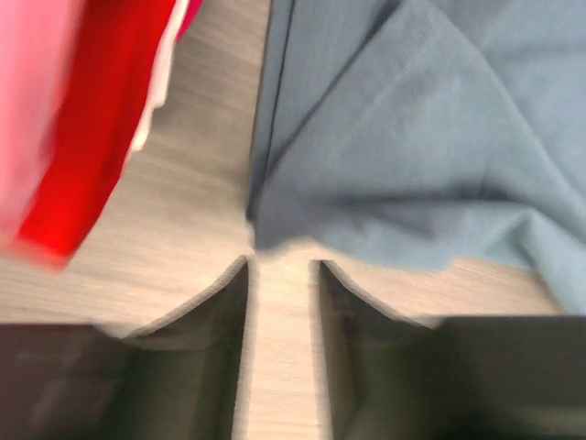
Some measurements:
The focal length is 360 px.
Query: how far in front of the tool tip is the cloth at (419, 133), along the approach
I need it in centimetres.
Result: 7.1
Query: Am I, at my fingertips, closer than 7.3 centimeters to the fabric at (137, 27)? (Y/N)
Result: N
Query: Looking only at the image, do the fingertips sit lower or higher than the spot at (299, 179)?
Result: lower
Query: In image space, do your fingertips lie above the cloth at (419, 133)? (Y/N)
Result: N
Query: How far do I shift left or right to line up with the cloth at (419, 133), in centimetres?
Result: right: 6.9
